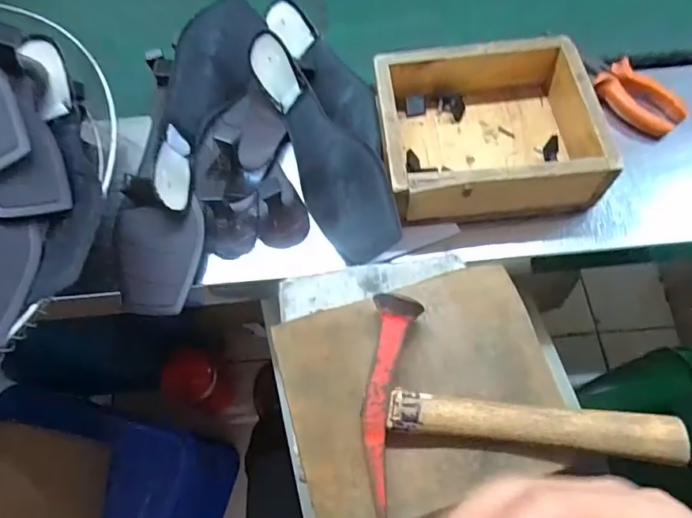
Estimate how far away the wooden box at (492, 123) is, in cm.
43.0
